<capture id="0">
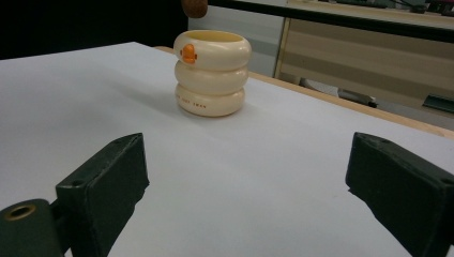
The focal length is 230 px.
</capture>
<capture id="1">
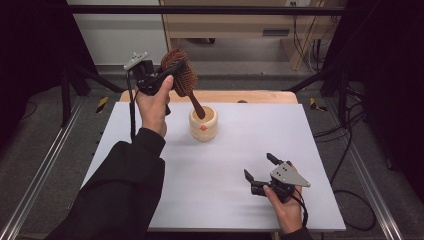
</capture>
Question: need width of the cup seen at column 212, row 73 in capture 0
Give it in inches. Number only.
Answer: 3.8

